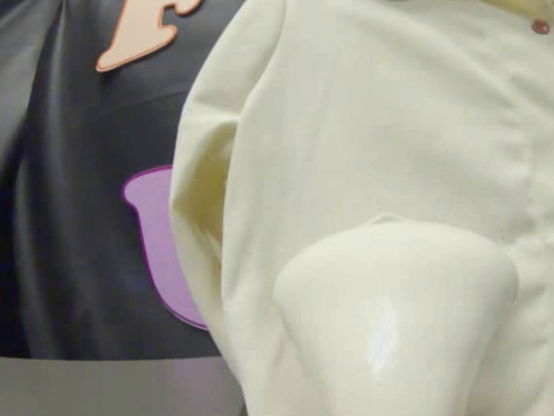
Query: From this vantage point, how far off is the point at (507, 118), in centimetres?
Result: 17.9 cm
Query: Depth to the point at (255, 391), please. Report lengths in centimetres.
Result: 15.7 cm
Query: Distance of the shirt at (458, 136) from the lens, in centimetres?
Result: 17.9 cm
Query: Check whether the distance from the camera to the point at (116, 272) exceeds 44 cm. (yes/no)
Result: yes
